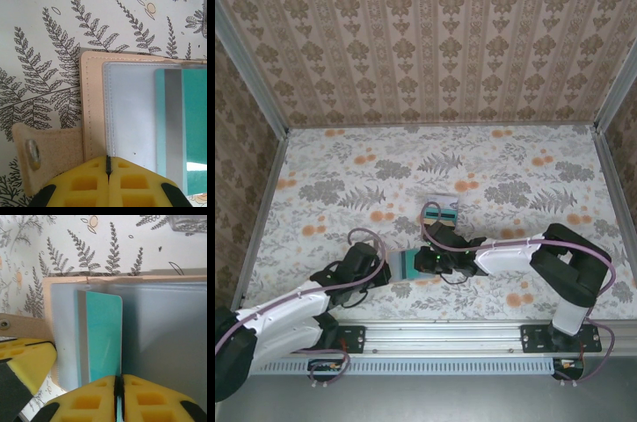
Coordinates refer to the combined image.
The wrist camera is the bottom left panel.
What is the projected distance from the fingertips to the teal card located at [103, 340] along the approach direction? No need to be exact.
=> approximately 2 cm
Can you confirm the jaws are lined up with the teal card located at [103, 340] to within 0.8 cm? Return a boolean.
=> false
